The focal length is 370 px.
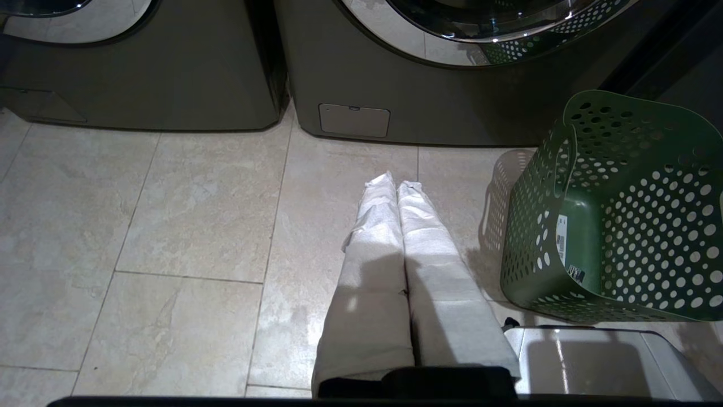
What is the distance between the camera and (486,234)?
2.947 feet

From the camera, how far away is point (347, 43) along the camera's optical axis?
66.7cm

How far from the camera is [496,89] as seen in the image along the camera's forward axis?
2.487 feet

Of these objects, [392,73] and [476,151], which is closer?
[392,73]

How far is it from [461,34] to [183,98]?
0.627 meters

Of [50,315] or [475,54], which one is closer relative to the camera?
[475,54]

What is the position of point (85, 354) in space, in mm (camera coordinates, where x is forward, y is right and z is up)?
(780, -587, -311)

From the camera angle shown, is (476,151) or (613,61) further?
(476,151)

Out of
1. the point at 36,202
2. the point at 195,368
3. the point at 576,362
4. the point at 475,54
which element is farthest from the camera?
the point at 36,202

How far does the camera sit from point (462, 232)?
0.900 metres

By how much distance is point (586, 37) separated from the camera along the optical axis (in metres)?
0.622

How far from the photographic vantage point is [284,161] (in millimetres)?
958

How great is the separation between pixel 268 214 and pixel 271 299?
0.209 m

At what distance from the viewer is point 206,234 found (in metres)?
0.885

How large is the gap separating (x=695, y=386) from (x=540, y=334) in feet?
0.739

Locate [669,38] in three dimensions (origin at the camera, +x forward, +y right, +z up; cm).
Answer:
(66.1, 56.9, 31.5)

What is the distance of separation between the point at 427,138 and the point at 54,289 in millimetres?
951

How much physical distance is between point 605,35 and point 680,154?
276 mm

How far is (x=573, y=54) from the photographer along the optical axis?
26.13 inches

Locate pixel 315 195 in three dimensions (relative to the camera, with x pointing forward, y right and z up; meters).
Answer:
(0.925, -0.111, 0.034)

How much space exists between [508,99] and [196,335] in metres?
0.850

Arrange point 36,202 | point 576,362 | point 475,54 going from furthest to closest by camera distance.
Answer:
point 36,202
point 475,54
point 576,362

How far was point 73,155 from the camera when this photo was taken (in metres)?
0.953
